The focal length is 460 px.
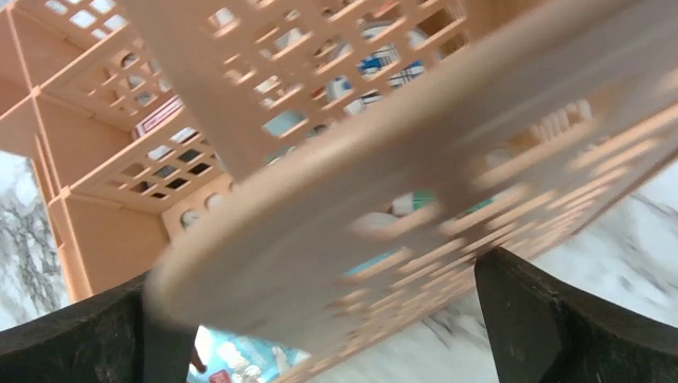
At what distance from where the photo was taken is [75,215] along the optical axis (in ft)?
0.935

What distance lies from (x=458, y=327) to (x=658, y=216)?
0.440 feet

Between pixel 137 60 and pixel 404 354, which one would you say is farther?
pixel 137 60

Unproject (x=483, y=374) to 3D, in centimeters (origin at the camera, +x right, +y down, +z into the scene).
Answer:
(8.7, 11.0, 26.9)

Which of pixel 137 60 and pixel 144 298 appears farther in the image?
pixel 137 60

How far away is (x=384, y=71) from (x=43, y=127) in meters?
0.221

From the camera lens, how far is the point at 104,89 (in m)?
0.334

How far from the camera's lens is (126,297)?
0.098 meters

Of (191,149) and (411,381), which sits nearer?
(411,381)

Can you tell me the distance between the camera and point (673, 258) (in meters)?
0.248

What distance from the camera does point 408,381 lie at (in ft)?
0.928

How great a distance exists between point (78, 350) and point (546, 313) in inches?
3.48

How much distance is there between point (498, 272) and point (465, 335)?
0.558 feet

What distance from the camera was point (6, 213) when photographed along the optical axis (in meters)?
0.428

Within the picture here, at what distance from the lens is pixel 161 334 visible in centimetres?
11.3

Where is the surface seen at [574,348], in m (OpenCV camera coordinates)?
(0.043, 0.029, 0.081)

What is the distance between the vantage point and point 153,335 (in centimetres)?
10.9
